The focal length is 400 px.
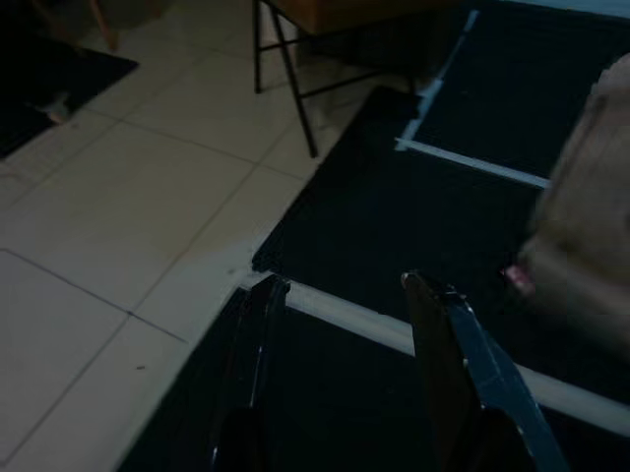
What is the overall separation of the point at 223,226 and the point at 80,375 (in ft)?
1.443

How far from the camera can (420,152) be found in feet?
3.821

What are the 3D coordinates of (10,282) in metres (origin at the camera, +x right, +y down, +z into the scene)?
(-0.719, 0.108, 0.922)

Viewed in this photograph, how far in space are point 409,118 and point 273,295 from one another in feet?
4.176

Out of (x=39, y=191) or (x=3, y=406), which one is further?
(x=39, y=191)

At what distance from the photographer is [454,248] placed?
94.6cm

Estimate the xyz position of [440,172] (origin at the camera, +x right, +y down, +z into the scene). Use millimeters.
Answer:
(332, -176, 1111)

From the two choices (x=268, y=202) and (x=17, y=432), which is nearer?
(x=17, y=432)

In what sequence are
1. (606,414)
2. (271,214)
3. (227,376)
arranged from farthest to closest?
(271,214) → (606,414) → (227,376)

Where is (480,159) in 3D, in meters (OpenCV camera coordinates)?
(0.458, -0.218, 1.146)

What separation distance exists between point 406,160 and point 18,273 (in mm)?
1023

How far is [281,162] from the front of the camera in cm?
115.7

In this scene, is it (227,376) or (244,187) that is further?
(244,187)

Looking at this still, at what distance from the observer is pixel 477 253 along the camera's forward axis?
93.8 centimetres

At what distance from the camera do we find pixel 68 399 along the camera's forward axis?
763mm

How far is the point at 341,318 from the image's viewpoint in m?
0.840

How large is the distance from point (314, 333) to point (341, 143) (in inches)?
24.13

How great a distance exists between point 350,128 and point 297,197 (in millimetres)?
333

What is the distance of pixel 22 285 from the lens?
0.918 m

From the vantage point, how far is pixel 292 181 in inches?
43.50

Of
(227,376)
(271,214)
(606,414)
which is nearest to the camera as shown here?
(227,376)

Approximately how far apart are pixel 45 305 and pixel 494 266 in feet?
3.318

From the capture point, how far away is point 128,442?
0.712 meters
